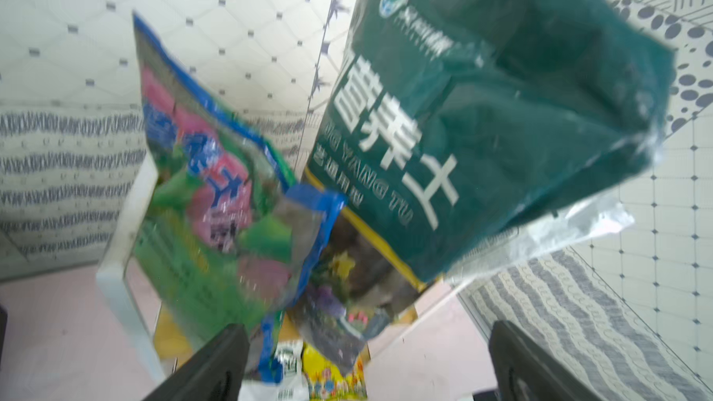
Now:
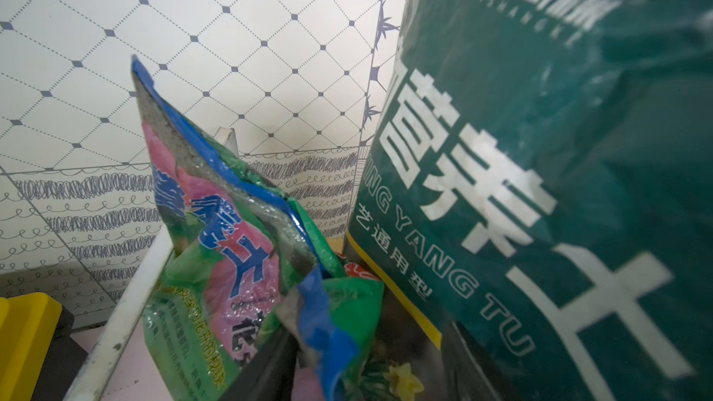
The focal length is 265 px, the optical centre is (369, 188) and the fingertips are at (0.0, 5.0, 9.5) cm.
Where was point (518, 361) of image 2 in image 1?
[405, 227]
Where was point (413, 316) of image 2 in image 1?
[351, 221]
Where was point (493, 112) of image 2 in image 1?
[399, 88]
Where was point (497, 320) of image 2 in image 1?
[397, 207]
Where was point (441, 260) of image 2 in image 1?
[369, 176]
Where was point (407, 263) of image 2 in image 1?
[348, 181]
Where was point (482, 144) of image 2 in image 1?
[393, 105]
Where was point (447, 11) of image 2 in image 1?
[380, 25]
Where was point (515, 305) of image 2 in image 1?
[405, 196]
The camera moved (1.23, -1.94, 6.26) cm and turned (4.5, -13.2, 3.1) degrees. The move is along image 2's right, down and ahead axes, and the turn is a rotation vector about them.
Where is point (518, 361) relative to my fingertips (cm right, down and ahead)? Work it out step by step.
Match in image 1: (405, 227)
Lens distortion: small
Without the rotation = (405, 227) rotated by (-4.5, 13.2, -3.1) degrees = (474, 248)
Parallax in y = 248 − 361 = -113 px
Pixels from centre = 248 − 188 = 60 px
Depth = (focal length × move down − pixels from centre × move ahead) / parallax = (265 × (-1.94) − 60 × 6.26) / (-113) = (-514.1 − 375.6) / (-113) = -889.7 / (-113) = 7.9 cm
Right of the camera ≈ 4.5 cm
Down from the camera ≈ 4.8 cm
From the fingertips = (right, down, depth) − fingertips = (4.5, 4.8, 7.9) − (0.0, 5.0, 9.5) = (4.5, -0.2, -1.6) cm
Between the fingers? maybe
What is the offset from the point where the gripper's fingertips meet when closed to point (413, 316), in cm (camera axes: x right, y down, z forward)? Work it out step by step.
Match in image 1: (351, 221)
Lens distortion: small
Without the rotation = (351, 221) rotated by (-4.5, 13.2, -3.1) degrees = (415, 242)
Parallax in y = 242 − 316 = -74 px
Pixels from centre = 242 − 188 = 54 px
Depth = (focal length × move down − pixels from centre × move ahead) / parallax = (265 × (-1.94) − 54 × 6.26) / (-74) = (-514.1 − 338.04) / (-74) = -852.14 / (-74) = 11.5 cm
Right of the camera ≈ 1.9 cm
Down from the camera ≈ 5.2 cm
From the fingertips = (right, down, depth) − fingertips = (1.9, 5.2, 11.5) − (0.0, 5.0, 9.5) = (1.9, 0.2, 2.0) cm
Between the fingers? no
